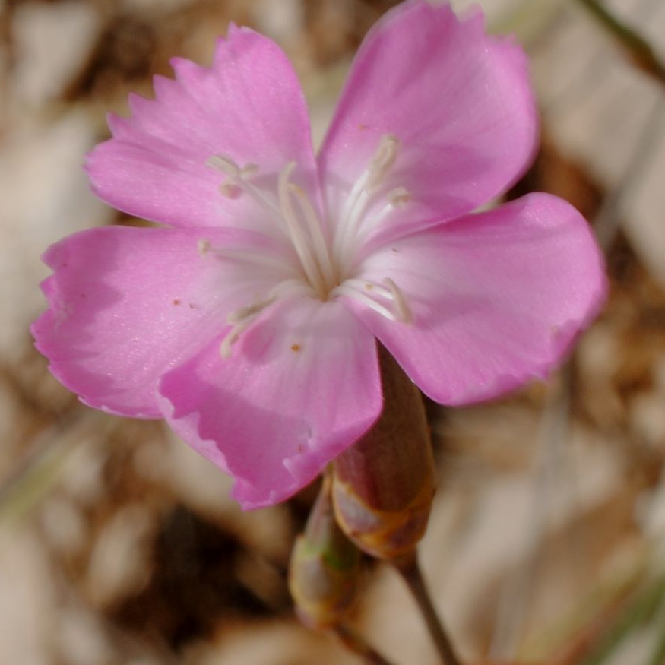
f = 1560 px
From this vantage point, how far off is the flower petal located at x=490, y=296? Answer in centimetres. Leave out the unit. 7
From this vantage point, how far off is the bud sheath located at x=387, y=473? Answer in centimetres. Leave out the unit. 7
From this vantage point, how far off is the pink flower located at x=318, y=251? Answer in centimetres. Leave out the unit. 8
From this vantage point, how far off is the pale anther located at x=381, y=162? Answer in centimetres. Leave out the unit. 7
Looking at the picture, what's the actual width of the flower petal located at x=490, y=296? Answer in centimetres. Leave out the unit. 1
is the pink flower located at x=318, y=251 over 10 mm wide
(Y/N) Y.
